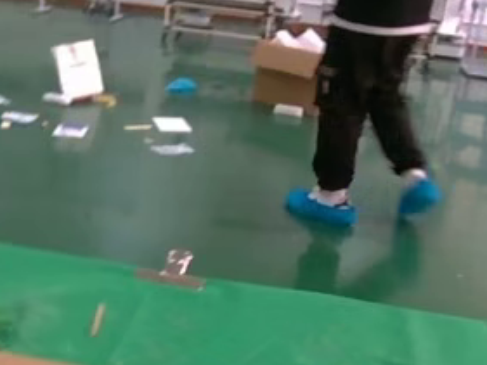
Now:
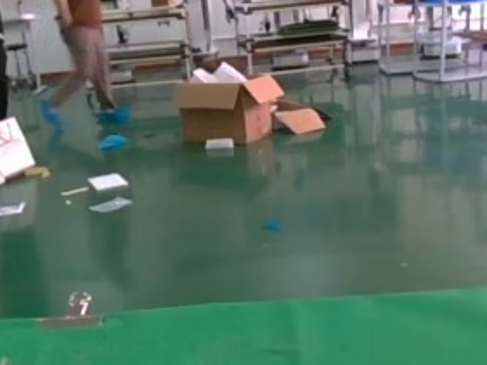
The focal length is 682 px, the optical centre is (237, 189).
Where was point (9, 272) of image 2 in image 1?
[61, 194]
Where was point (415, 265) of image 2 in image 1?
[466, 277]
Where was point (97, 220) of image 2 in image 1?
[156, 161]
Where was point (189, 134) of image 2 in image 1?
[260, 94]
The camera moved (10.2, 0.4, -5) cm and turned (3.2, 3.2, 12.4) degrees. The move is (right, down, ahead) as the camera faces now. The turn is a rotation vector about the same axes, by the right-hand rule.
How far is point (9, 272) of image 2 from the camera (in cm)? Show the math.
Match in image 1: (61, 194)
Lens distortion: small
With the camera's turn undone = (61, 194) rotated by (-3.2, -3.2, -12.4) degrees = (29, 275)
Shift in x = 29 - 9 = 20 px
Pixels from centre = 29 - 237 = -208 px
Depth = (focal length × move right - pixels from centre × move ahead) / shift = (682 × 10.2 - (-208) × (-5)) / 20 = (6956.4 - 1040) / 20 = 5916.4 / 20 = 295.8 cm
